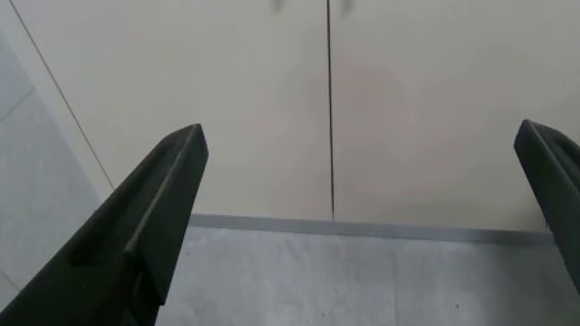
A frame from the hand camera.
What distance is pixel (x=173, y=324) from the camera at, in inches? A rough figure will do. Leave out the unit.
33

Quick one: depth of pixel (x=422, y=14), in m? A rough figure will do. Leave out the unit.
0.49

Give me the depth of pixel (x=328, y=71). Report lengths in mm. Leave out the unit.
574

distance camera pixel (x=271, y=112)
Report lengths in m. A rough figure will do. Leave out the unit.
0.64

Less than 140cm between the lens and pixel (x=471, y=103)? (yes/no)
yes

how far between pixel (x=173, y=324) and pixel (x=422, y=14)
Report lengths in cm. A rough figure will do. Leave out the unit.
71

